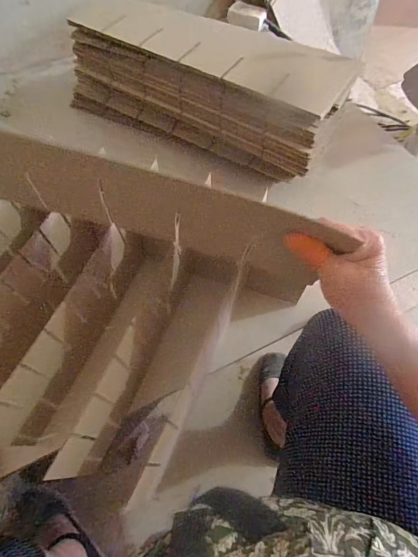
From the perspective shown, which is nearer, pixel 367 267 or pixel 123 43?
pixel 367 267

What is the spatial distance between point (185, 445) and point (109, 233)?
578 mm

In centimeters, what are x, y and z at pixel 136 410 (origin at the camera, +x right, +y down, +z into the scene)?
(-9.2, 16.8, 41.6)

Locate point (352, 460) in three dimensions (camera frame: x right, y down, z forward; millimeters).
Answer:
(170, 216, 389)

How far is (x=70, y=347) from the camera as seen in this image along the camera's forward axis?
1.239 ft

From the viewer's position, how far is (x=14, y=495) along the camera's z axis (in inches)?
26.02

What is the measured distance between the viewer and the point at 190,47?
20.45 inches

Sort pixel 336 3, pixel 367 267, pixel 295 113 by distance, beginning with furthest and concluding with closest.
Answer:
pixel 336 3 > pixel 295 113 > pixel 367 267

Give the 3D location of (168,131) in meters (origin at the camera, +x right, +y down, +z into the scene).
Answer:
(-0.071, -0.258, 0.594)

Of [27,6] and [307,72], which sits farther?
[27,6]

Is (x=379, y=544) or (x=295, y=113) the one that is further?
(x=295, y=113)

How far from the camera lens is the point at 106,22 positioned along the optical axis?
1.844ft

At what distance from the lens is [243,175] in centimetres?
57.4

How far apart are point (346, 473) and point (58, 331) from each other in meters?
0.369

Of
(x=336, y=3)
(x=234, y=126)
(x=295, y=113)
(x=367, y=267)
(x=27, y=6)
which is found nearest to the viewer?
(x=367, y=267)

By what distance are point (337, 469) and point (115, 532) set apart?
529mm

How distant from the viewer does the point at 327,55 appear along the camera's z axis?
49.1 centimetres

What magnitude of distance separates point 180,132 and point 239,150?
11.4 cm

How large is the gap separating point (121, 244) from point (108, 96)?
1.204 ft

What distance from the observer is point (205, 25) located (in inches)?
21.36

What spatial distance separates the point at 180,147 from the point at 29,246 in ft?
1.098

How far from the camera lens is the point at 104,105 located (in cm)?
64.1

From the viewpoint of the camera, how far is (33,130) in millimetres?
683
